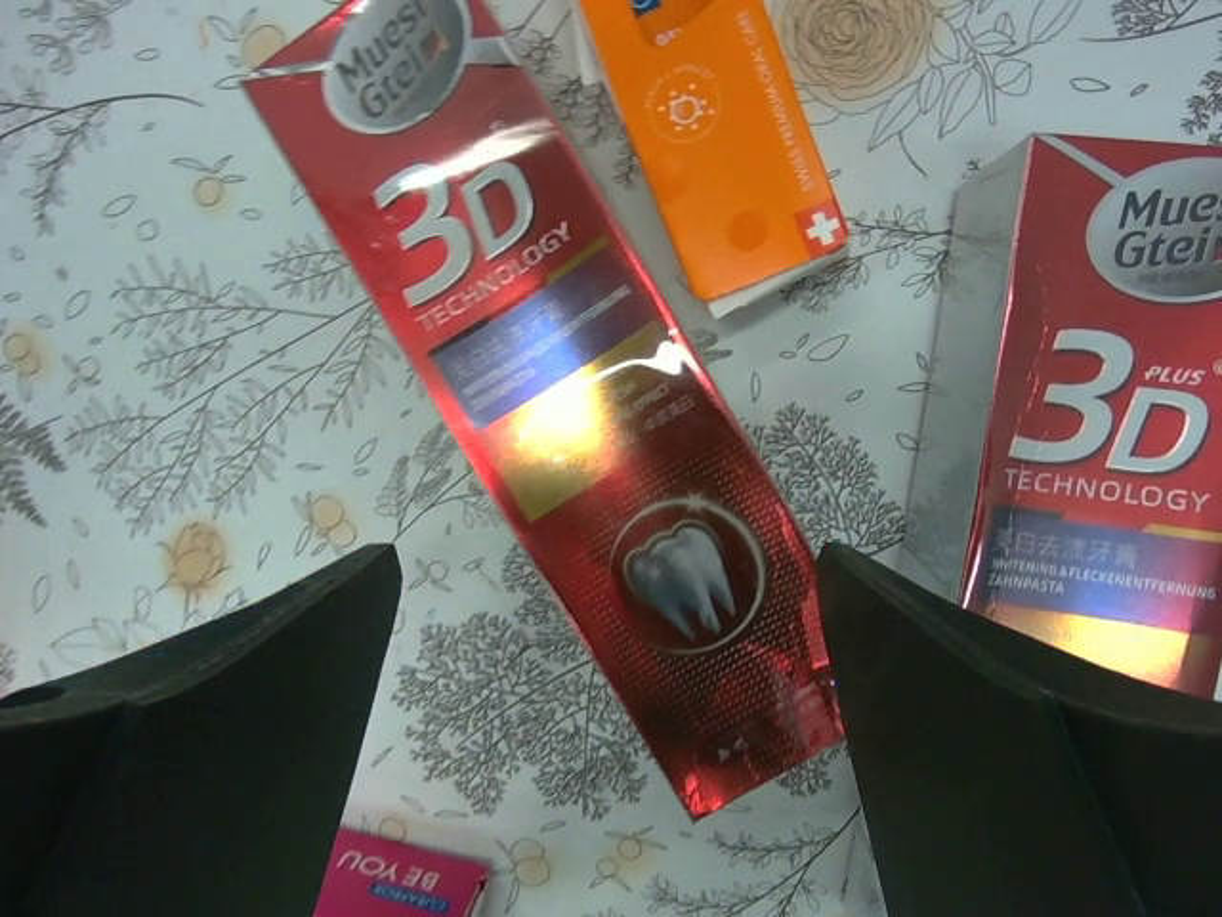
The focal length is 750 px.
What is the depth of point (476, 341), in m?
0.164
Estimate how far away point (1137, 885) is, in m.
0.063
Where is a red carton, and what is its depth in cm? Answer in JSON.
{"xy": [583, 409], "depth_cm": 16.2}
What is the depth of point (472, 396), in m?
0.165
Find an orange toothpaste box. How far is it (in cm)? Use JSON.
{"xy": [694, 67], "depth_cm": 16.0}
